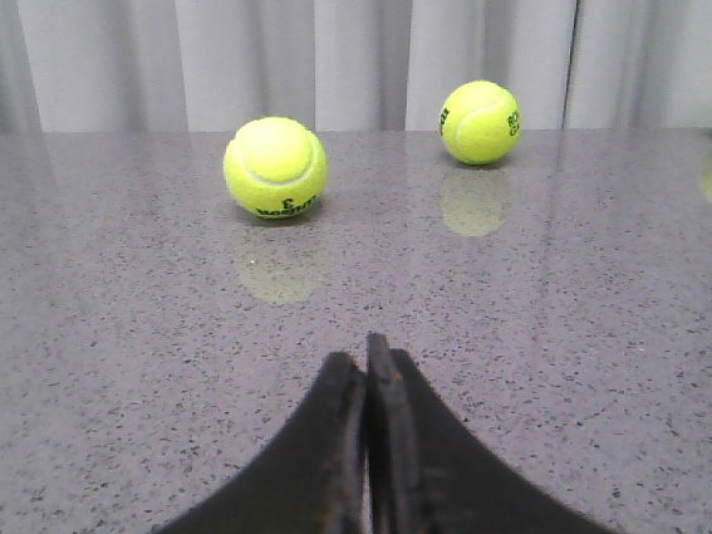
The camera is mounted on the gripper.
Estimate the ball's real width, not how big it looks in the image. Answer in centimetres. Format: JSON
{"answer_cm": 6.6}
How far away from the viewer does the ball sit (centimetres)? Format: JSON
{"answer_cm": 38.4}
